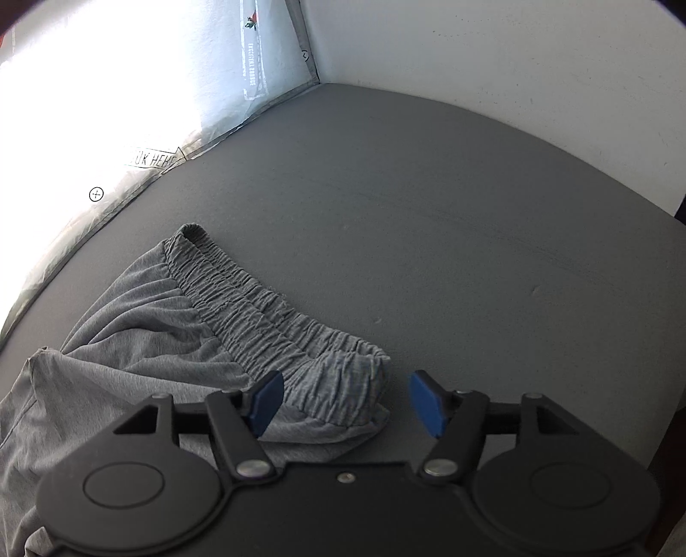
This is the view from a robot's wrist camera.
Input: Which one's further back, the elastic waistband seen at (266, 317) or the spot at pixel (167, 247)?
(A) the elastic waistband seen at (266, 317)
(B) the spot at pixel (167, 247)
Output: B
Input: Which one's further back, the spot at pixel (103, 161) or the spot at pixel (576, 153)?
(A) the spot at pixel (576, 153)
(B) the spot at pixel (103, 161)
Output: B
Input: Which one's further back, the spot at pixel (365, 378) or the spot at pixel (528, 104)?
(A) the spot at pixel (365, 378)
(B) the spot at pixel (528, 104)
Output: B
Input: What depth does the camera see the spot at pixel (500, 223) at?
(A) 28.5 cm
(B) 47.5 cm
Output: A
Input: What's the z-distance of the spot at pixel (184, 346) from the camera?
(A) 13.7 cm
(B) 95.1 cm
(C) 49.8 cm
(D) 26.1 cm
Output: D
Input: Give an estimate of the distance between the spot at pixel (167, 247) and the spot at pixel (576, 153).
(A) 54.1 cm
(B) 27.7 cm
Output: A
